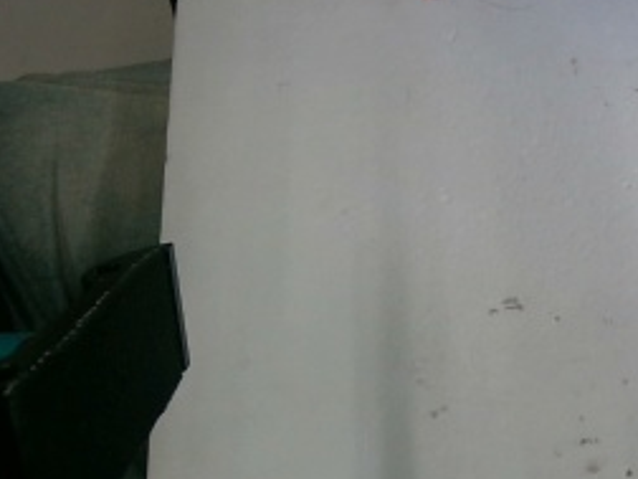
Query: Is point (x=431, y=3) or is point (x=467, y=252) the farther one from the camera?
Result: point (x=431, y=3)
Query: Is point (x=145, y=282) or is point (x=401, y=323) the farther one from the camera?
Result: point (x=401, y=323)
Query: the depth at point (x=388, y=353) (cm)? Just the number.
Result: 24.6
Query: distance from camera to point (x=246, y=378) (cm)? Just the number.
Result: 24.9
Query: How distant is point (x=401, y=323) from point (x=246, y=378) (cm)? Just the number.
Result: 7.3
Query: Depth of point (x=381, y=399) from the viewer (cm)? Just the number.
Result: 23.9
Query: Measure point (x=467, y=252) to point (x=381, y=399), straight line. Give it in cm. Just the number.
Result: 7.9
